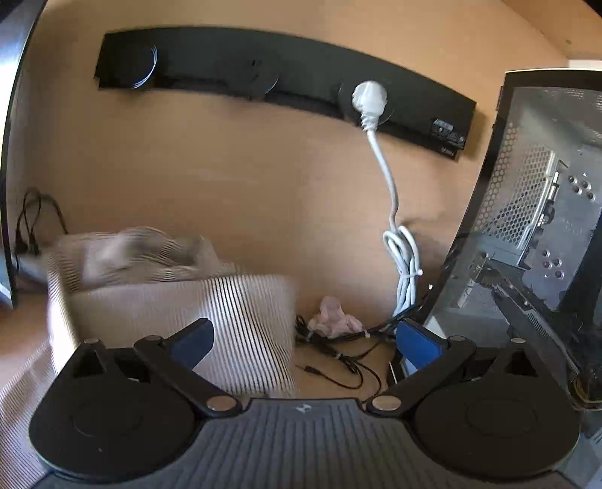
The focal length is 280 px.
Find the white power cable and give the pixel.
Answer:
(403,263)

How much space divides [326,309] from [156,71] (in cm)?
38.3

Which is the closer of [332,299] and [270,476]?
[270,476]

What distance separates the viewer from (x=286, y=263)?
37.1 centimetres

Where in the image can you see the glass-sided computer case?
(527, 233)

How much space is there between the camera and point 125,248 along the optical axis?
158 millimetres

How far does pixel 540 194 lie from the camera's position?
176mm

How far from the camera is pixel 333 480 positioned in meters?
0.04

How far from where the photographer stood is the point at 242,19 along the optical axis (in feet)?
0.76

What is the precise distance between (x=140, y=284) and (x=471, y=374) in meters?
0.17

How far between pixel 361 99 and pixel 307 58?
8.4 cm

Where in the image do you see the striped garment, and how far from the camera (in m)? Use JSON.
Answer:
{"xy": [181, 297], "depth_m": 0.142}

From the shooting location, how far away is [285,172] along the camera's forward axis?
1.056 feet

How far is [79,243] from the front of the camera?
164 millimetres

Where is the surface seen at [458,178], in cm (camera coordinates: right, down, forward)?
(20.5, -9.6, 31.8)

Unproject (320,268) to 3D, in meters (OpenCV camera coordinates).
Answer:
(0.025, 0.021, 0.375)

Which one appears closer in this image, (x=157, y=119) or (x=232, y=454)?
(x=232, y=454)

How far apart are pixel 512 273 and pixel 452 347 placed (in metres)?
0.22

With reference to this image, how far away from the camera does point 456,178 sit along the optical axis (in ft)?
1.04

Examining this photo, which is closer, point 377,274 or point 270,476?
point 270,476
